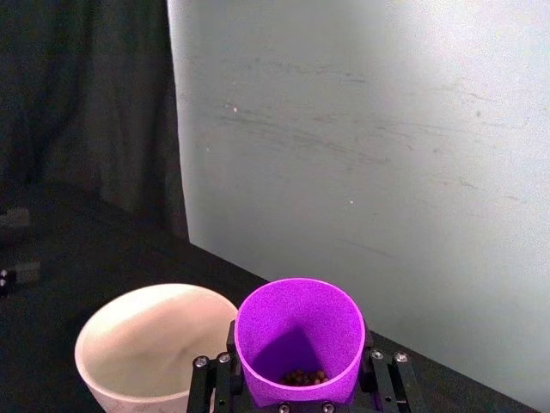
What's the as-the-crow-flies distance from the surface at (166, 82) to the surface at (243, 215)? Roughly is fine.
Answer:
About 37 centimeters.
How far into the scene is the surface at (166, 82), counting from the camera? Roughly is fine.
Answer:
About 78 centimeters.
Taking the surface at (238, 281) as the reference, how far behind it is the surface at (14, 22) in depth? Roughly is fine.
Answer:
About 18 centimeters.
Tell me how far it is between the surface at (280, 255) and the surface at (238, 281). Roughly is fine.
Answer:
About 37 centimeters.
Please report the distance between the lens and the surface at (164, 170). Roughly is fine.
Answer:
About 83 centimeters.
